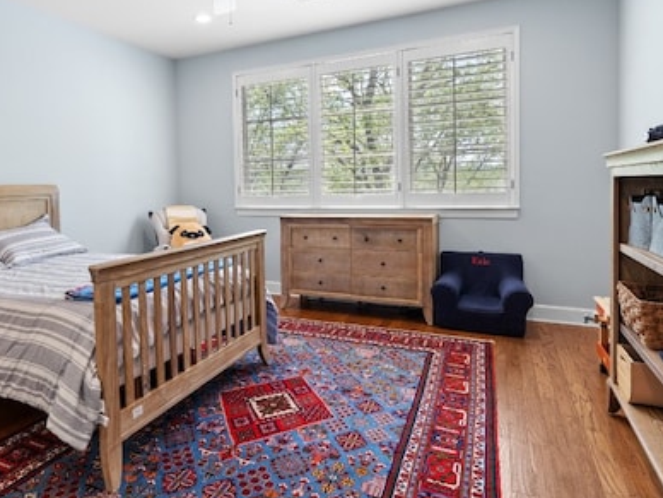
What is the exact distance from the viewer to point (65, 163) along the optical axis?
382cm

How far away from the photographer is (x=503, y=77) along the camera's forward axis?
4.07 meters

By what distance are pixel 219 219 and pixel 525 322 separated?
10.1 ft

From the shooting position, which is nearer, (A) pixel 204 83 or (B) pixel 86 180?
(B) pixel 86 180

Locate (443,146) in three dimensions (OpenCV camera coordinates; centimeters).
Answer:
(93, -90, 427)

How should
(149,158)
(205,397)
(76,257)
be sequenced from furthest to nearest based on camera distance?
(149,158)
(76,257)
(205,397)

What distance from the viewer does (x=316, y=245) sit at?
4.29m

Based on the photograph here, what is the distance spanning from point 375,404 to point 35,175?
10.2 ft

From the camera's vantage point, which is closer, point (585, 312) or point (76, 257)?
point (76, 257)

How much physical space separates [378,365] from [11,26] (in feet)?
12.0

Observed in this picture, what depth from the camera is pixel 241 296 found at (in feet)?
9.11

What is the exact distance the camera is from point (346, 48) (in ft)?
14.7

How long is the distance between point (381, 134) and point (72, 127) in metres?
2.80

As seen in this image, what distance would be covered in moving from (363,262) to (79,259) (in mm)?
2263

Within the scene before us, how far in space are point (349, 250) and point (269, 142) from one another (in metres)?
1.53

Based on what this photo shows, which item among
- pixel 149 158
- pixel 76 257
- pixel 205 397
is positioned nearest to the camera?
pixel 205 397

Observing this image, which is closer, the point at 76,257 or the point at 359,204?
the point at 76,257

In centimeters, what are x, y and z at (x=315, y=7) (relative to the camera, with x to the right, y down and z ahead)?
(-14, -202, 387)

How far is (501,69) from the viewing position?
406 centimetres

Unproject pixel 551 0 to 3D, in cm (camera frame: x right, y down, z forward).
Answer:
(167, -194, 389)

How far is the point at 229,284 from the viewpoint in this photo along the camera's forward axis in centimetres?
264

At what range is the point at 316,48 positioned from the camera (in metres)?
4.57

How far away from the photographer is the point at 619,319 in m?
2.52
